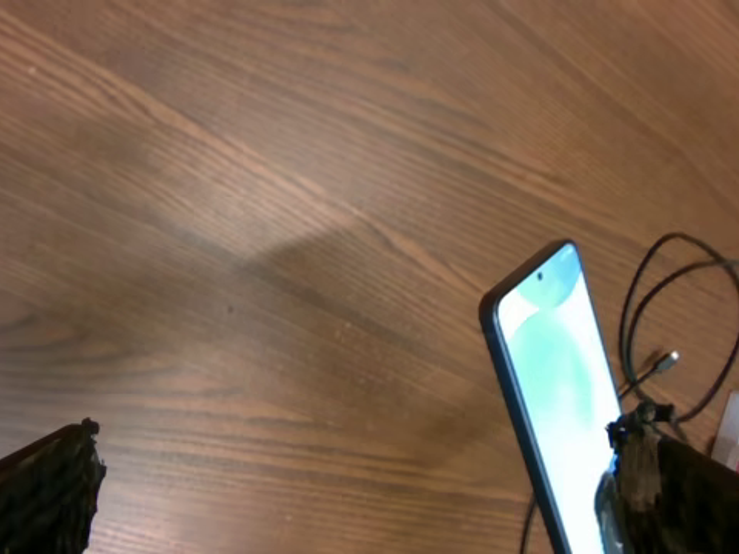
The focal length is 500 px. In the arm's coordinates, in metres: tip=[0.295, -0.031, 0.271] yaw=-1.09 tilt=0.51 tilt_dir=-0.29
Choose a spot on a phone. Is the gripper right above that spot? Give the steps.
Phone: at (561, 383)
Where the gripper would land: (196, 288)
Error right in the picture ≈ 0.121 m
Error up in the picture ≈ -0.018 m
Picture right, in the arm's axes = (cos(yaw), sin(yaw)) = (cos(-1.09), sin(-1.09)) = (0.462, -0.887)
Picture up, in the arm's axes = (-sin(yaw), cos(yaw)) = (0.887, 0.462)
Move = error right × picture right + error up × picture up = 0.121 × (0.462, -0.887) + (-0.018) × (0.887, 0.462) = (0.040, -0.116) m
Goal = tip + move = (0.295, -0.031) + (0.040, -0.116) = (0.335, -0.147) m
Distance to move = √(0.040² + (-0.116)²) = 0.123 m
Lined up (within 0.02 m)? 0.123 ≥ 0.02, so no
